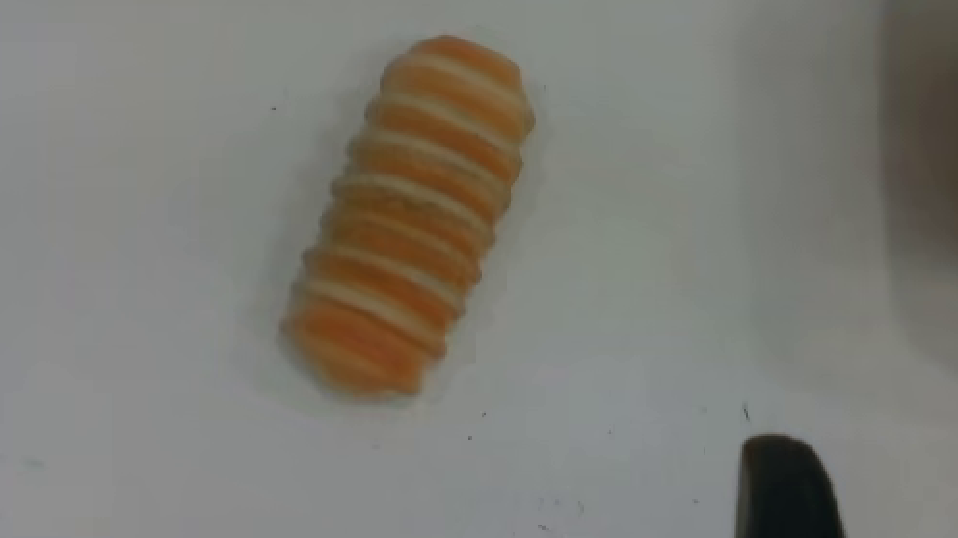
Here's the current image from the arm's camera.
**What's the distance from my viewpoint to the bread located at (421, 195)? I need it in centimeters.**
The bread located at (421, 195) has a depth from the camera of 43.1 cm.

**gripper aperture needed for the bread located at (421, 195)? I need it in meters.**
Width-wise, the bread located at (421, 195) comes in at 0.060 m.

